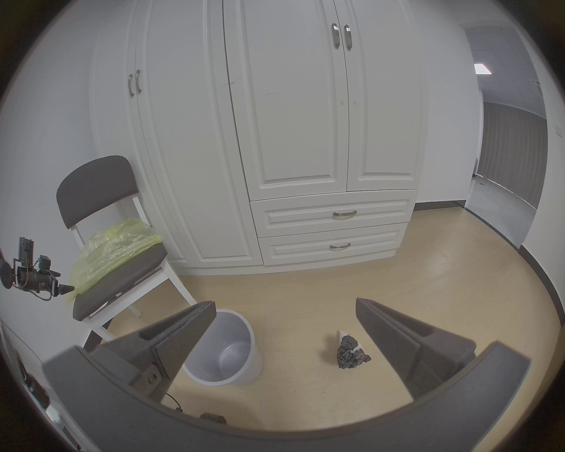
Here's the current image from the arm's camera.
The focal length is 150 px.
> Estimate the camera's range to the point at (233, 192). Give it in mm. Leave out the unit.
583
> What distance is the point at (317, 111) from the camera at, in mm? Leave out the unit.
436
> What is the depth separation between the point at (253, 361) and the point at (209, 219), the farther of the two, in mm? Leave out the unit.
330
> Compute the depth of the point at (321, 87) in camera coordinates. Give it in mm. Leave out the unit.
391
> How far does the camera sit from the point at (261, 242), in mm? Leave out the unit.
716
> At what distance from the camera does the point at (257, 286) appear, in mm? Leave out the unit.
784
